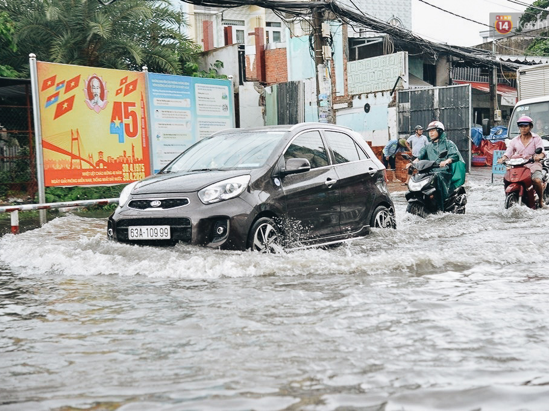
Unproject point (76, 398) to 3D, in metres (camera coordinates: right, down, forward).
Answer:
(-0.88, 0.86, 3.17)

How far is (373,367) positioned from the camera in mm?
3522

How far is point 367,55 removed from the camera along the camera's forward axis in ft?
105

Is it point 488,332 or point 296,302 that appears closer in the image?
point 488,332

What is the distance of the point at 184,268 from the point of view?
6452mm

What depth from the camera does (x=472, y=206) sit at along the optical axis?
586 inches

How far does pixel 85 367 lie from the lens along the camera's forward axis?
12.0ft

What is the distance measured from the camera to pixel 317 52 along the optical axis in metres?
16.2

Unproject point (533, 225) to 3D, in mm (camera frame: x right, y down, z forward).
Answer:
(3832, 303, 10477)

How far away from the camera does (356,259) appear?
695cm

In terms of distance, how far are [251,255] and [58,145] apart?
758 cm

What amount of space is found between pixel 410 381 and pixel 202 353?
1148mm

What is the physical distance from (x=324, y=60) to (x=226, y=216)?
1009cm

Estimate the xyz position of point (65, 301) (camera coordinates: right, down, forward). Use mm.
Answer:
(-1599, 739, 5462)

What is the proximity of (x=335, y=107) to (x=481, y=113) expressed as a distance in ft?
37.6

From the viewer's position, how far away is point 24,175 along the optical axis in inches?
614

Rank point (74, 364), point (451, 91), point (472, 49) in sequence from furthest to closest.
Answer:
point (472, 49), point (451, 91), point (74, 364)

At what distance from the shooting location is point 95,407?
9.98 feet

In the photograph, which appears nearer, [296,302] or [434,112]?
[296,302]

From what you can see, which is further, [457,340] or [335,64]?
[335,64]

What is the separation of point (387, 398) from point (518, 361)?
930 millimetres

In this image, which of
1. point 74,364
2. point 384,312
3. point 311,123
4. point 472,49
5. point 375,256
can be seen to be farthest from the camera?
point 472,49

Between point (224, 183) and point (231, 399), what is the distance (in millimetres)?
4055
